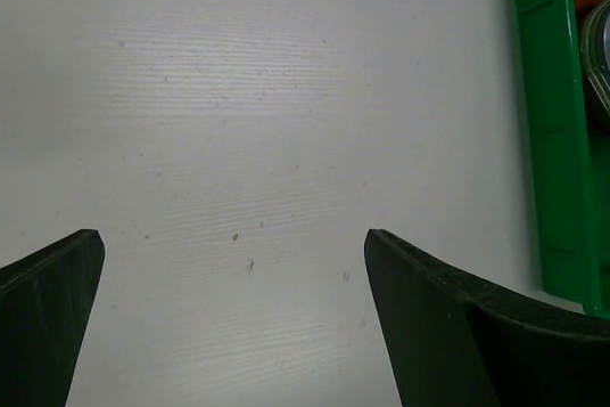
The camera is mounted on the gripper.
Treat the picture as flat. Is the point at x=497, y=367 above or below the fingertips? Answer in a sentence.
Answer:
The point at x=497, y=367 appears below the fingertips in the picture.
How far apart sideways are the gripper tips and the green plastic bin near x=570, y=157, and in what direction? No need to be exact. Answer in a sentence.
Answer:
It comes to 12 inches right.
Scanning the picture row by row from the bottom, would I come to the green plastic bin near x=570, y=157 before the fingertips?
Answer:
No.
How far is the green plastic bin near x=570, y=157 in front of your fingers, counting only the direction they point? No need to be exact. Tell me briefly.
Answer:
8 inches from the fingertips.
